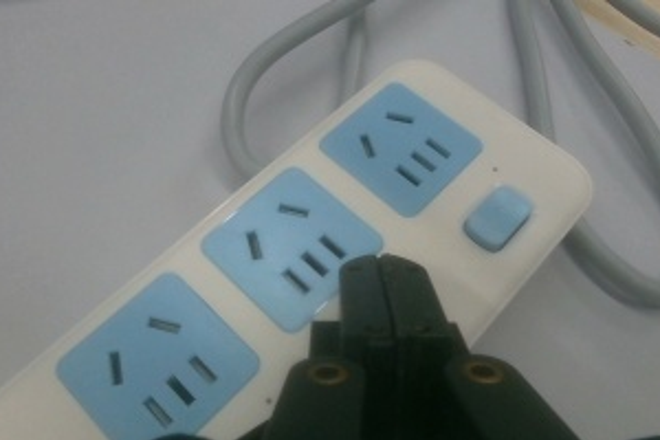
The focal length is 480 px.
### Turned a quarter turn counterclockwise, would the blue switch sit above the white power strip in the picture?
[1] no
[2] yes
[2] yes

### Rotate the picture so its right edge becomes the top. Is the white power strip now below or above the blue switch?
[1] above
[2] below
[2] below

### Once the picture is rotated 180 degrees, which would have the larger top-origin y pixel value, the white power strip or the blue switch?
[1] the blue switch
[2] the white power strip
[1] the blue switch

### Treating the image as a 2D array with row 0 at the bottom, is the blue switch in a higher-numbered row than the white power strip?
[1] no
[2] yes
[2] yes

